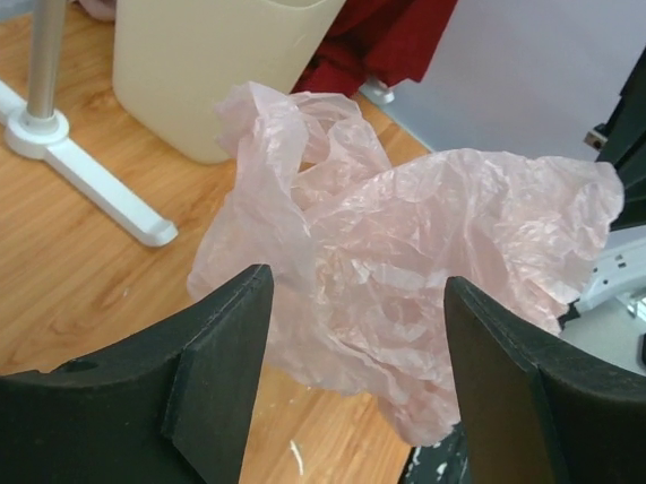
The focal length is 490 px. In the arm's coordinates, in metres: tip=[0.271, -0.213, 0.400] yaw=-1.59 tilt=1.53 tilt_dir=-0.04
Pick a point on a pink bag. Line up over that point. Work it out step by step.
Pink bag: at (364, 228)
Going straight down, the gripper lands at: (173, 474)
Offset right in the image ~ 0.016 m
Offset up in the image ~ 0.041 m
Image right, in the arm's axes = (cos(yaw), sin(yaw)) = (cos(-1.59), sin(-1.59)) = (-0.019, -1.000)
Image up, in the arm's axes = (-sin(yaw), cos(yaw)) = (1.000, -0.019)
Move = offset right * image right + offset up * image up = 0.016 * (-0.019, -1.000) + 0.041 * (1.000, -0.019) = (0.041, -0.017) m
Goal = tip + move = (0.271, -0.213) + (0.041, -0.017) = (0.312, -0.230) m
Length of the move = sqrt(0.041**2 + (-0.017)**2) = 0.044 m
Already lined up (within 0.02 m)? 0.044 >= 0.02, so no
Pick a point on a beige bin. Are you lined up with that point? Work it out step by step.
Beige bin: at (227, 3)
Going straight down, the gripper lands at: (173, 474)
Offset right in the image ~ -0.068 m, ignoring height (the point only appears right of the landing spot because of the viewpoint)
Offset up in the image ~ 0.331 m
Image right, in the arm's axes = (cos(yaw), sin(yaw)) = (cos(-1.59), sin(-1.59)) = (-0.019, -1.000)
Image up, in the arm's axes = (-sin(yaw), cos(yaw)) = (1.000, -0.019)
Move = offset right * image right + offset up * image up = -0.068 * (-0.019, -1.000) + 0.331 * (1.000, -0.019) = (0.332, 0.062) m
Goal = tip + move = (0.271, -0.213) + (0.332, 0.062) = (0.603, -0.151) m
Length of the move = sqrt(0.332**2 + 0.062**2) = 0.338 m
Lined up (within 0.02 m)? 0.338 >= 0.02, so no
